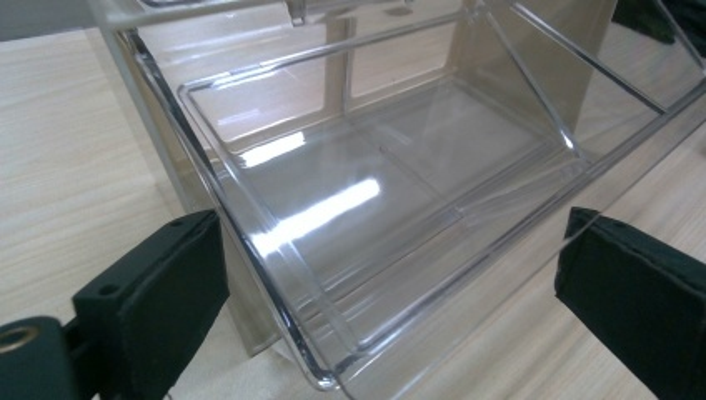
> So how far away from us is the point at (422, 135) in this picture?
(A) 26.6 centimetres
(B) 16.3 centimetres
A
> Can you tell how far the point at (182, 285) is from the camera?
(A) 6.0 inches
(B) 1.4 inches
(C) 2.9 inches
C
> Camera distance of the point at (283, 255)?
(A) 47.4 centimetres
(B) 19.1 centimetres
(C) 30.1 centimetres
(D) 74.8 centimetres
B
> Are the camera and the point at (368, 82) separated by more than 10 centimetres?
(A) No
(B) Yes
B
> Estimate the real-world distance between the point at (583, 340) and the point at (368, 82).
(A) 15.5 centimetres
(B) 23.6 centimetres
B
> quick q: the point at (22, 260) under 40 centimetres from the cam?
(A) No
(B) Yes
B
